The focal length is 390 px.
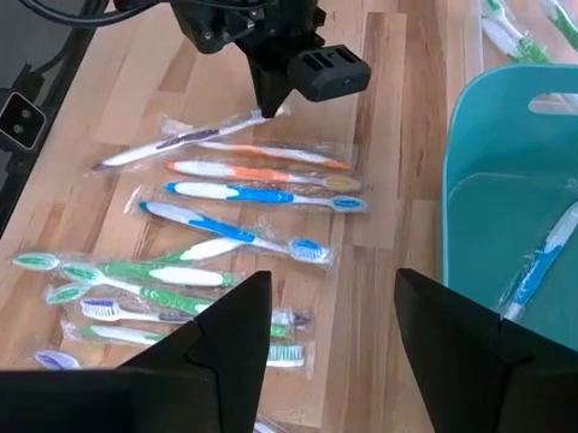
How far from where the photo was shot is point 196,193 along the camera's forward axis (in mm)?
353

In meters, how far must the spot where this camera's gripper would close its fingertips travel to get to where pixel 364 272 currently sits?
0.22

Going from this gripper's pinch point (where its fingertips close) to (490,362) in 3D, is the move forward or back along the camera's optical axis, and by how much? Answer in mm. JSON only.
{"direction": "back", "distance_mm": 47}

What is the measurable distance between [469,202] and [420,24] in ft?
0.71

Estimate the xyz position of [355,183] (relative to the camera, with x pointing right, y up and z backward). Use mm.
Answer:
(59, 29, -344)

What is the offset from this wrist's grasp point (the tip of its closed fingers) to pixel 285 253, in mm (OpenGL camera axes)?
(-17, -11, -214)

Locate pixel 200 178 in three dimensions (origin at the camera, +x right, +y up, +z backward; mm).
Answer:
(-81, 35, -365)

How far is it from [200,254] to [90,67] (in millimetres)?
265

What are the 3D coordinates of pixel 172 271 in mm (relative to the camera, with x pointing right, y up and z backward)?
(-93, -44, -321)

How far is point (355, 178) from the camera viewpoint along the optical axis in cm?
35.1

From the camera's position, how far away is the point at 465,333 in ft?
0.22

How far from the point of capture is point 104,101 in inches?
16.39

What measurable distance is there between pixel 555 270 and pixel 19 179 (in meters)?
0.48

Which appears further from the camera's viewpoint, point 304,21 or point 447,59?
point 447,59

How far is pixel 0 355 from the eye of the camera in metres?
0.32

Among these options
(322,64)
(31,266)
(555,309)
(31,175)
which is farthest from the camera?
(31,175)

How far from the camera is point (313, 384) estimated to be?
0.946ft

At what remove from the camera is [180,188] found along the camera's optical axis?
35.6cm

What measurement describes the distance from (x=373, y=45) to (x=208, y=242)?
270mm

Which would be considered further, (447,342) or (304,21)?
(304,21)

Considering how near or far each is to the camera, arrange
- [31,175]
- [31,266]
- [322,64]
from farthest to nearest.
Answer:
[31,175]
[31,266]
[322,64]

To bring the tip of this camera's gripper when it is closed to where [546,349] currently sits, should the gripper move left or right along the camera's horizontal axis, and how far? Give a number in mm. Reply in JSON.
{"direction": "right", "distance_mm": 27}

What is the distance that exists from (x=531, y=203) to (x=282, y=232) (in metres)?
0.21

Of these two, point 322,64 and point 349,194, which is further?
point 349,194

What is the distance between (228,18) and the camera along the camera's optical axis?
257 millimetres

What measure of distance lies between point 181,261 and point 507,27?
39.3cm

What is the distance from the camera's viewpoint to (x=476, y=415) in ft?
0.22
